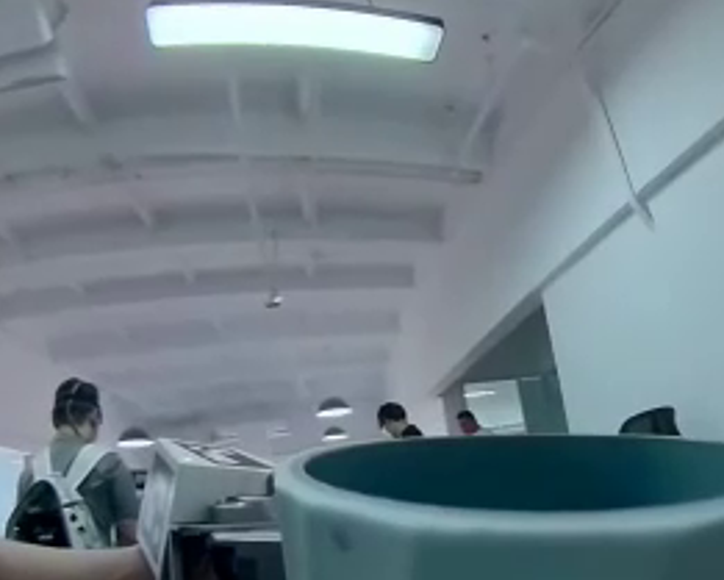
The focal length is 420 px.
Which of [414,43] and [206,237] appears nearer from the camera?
[414,43]

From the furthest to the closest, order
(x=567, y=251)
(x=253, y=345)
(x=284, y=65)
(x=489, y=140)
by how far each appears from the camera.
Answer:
(x=253, y=345)
(x=489, y=140)
(x=284, y=65)
(x=567, y=251)

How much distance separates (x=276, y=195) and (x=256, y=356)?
9.344 feet

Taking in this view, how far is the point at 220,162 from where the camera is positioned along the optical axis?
314.9 centimetres

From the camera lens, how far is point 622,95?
1.655 metres

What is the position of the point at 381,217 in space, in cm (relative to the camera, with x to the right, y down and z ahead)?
(17.2, -70.4, 431.6)

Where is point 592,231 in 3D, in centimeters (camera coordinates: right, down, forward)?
(108.5, -32.8, 186.4)

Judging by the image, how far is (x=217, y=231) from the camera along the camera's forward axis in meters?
4.125

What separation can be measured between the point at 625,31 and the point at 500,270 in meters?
1.769

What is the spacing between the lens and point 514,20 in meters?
2.150

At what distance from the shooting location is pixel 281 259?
484.9cm

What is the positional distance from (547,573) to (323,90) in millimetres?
3196

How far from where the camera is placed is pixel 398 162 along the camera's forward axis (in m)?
3.110

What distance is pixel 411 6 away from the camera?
2210mm

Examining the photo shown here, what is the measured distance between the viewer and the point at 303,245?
14.633 ft

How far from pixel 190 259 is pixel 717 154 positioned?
469.2 centimetres

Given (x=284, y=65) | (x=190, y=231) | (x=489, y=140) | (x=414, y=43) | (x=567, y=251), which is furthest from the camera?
(x=190, y=231)

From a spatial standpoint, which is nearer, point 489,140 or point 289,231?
point 489,140

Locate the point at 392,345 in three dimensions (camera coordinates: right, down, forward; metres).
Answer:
(0.418, 0.796, 6.258)

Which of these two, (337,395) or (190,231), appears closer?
(190,231)

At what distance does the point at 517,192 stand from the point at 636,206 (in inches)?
47.39

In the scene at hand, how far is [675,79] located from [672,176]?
1.348 ft

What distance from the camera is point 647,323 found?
59.33 inches
